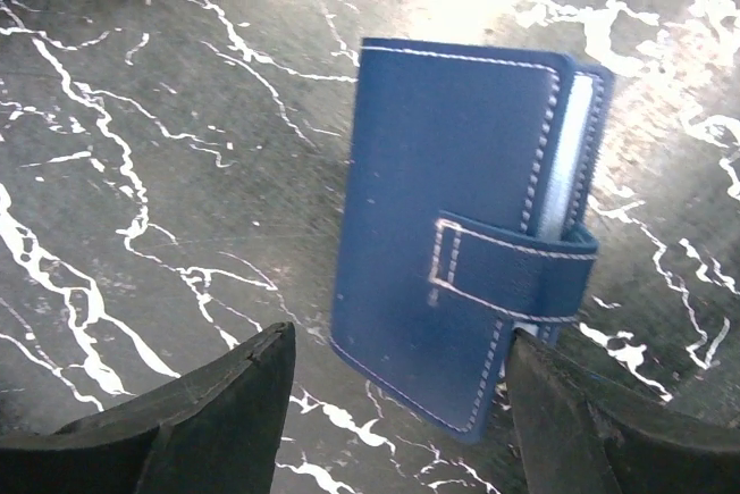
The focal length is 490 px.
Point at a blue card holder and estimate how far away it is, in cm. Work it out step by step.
Position in the image: (469, 250)
Edges: (447, 432), (490, 48)
Apparent span = sqrt((490 - 447)^2 + (432 - 48)^2) = 386 px
True span ≈ 10.3 cm
Depth = focal length * true span / apparent span = 490 * 10.3 / 386 = 13.1 cm
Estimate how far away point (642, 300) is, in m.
0.173
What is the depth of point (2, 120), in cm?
19.1
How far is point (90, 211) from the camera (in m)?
0.197
